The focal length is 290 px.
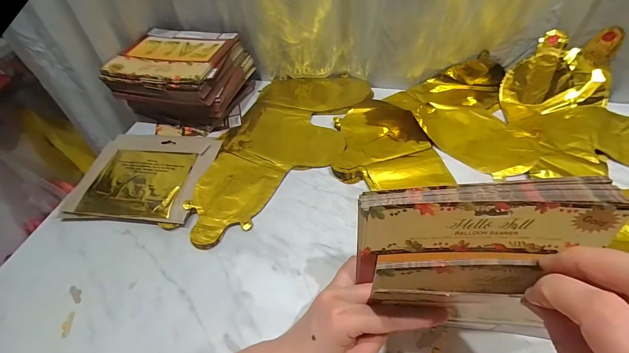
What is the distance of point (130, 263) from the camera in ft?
1.21

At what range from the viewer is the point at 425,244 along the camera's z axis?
237 millimetres

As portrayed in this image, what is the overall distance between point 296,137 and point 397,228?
0.31 metres

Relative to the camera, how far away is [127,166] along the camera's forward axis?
0.45 metres

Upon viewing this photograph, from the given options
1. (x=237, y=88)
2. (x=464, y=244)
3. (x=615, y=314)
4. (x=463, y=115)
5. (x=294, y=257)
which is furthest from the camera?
(x=237, y=88)

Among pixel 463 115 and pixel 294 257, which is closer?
pixel 294 257

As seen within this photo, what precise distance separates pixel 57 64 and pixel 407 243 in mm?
653

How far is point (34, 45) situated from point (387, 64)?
605mm

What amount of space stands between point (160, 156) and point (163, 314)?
0.25 m

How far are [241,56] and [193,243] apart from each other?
1.221ft

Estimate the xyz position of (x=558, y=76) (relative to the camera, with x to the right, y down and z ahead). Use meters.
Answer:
(0.420, -0.173, 0.492)

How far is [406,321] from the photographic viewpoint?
229 millimetres

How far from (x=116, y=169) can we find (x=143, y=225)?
0.12 metres

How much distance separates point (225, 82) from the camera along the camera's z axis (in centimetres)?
50.7

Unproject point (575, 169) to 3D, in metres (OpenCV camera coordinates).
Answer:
(0.376, -0.011, 0.411)

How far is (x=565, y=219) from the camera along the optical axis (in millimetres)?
218

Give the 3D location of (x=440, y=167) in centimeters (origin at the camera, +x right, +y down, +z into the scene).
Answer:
(19.1, -1.3, 43.4)

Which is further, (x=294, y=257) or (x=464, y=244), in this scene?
(x=294, y=257)

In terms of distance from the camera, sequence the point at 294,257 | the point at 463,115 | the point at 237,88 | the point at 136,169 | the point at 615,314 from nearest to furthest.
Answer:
1. the point at 615,314
2. the point at 294,257
3. the point at 136,169
4. the point at 463,115
5. the point at 237,88

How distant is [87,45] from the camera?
0.48m

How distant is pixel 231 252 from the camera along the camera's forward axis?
0.37 m

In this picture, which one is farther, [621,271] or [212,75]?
[212,75]

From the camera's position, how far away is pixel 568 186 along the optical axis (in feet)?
0.72
